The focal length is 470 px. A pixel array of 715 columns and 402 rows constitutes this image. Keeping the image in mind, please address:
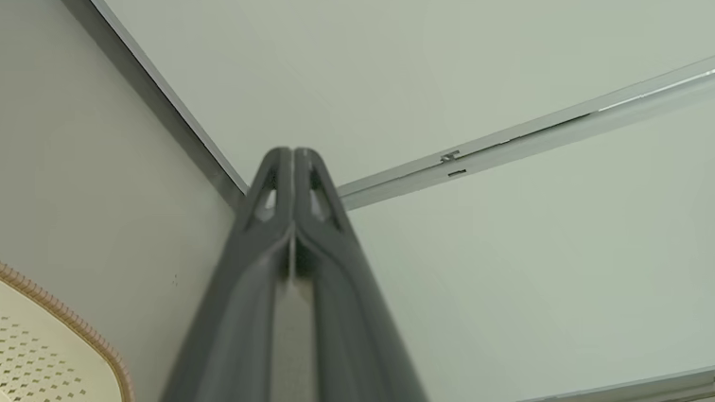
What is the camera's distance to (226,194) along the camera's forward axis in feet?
3.34

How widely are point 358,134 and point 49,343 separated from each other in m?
0.61

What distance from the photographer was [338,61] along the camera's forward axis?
0.77 meters

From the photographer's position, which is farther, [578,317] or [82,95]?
[578,317]

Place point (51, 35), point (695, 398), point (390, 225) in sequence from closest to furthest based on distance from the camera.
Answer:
point (51, 35) → point (390, 225) → point (695, 398)

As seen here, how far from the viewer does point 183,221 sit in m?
0.85

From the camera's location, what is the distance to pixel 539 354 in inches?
55.76

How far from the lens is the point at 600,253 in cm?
112.6

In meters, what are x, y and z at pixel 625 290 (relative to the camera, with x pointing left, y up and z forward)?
(-0.619, -0.204, 1.223)

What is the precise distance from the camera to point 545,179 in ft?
3.19

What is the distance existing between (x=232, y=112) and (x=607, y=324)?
1.08 meters

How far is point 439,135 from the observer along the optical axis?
886 millimetres

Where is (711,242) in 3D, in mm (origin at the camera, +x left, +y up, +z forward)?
(-745, -83, 1112)

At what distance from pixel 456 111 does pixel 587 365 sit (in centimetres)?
97.8

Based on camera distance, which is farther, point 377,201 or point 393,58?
point 377,201

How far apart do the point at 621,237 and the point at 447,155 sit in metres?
0.45

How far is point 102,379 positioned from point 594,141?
872 mm

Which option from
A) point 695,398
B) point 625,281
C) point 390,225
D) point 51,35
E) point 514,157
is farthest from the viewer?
point 695,398

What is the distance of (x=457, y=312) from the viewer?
50.34 inches

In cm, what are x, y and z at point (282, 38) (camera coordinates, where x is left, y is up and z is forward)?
(11.9, 26.7, 73.4)

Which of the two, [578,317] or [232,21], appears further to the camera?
[578,317]

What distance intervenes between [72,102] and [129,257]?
10.30 inches

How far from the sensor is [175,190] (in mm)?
851
